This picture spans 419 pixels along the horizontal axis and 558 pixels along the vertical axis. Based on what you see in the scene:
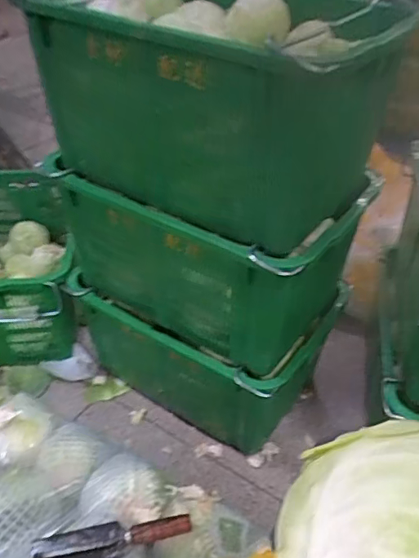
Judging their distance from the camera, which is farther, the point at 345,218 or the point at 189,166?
the point at 345,218

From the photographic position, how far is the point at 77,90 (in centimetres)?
92.1

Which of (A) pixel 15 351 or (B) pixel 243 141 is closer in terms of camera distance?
(B) pixel 243 141

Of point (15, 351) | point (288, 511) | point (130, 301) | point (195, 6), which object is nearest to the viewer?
point (288, 511)

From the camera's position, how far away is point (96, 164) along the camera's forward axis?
1030mm

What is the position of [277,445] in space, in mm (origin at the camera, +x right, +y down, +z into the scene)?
(197, 485, 1412)

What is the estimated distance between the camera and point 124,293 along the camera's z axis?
1291mm

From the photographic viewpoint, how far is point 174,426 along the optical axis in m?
1.44

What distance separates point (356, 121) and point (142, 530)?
871mm

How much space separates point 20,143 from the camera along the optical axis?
8.448 feet

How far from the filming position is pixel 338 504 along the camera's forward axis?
235 mm

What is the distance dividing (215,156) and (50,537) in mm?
680

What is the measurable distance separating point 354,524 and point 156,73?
71.1cm

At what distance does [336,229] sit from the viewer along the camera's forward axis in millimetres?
982

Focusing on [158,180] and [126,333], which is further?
[126,333]

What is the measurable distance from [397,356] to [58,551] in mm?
960

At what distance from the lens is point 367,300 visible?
1.78 m

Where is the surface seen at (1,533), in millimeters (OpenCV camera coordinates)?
(-329, 403, 783)

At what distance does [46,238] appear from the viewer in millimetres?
1770

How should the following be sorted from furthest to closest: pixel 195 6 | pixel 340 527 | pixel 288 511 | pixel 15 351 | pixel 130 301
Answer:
pixel 15 351 → pixel 130 301 → pixel 195 6 → pixel 288 511 → pixel 340 527

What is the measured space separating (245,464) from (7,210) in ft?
4.09

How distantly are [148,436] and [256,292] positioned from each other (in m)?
0.58

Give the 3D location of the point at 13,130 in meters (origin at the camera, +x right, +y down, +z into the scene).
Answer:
(-1.001, -0.757, 2.594)
